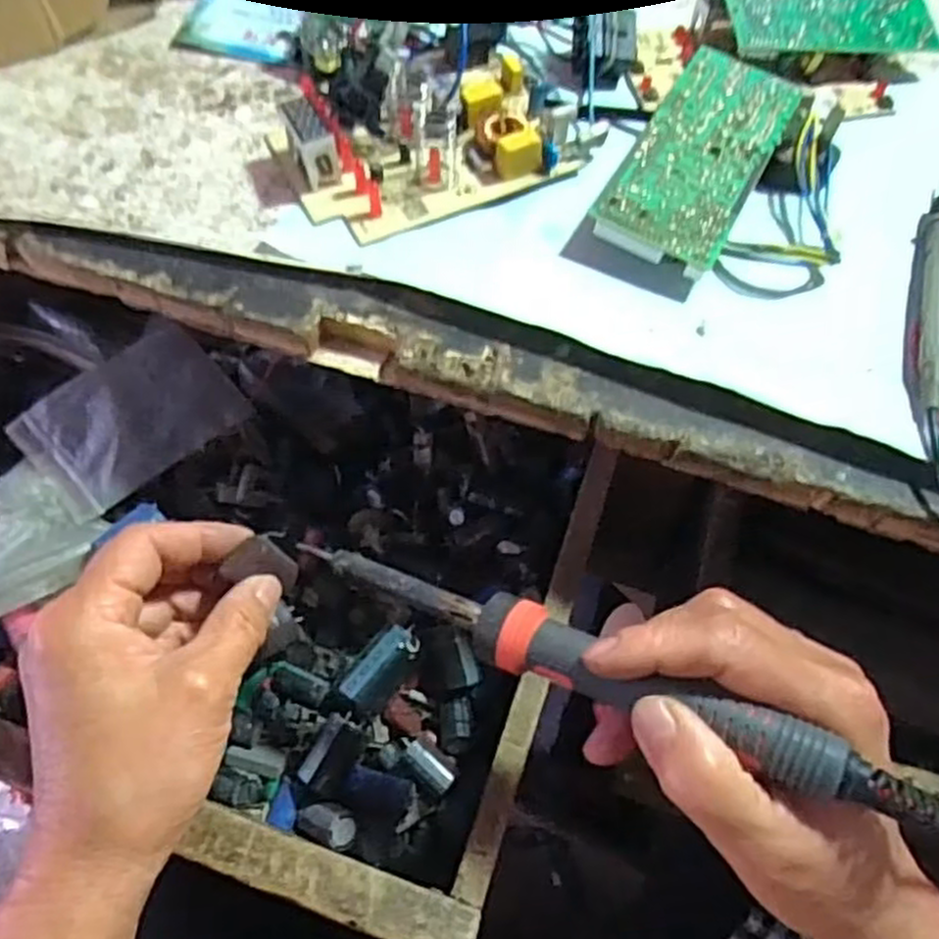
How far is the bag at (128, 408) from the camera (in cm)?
40.2
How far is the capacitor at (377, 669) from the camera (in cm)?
36.3
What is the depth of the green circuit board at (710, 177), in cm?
34.6
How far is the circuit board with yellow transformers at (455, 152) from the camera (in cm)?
34.7
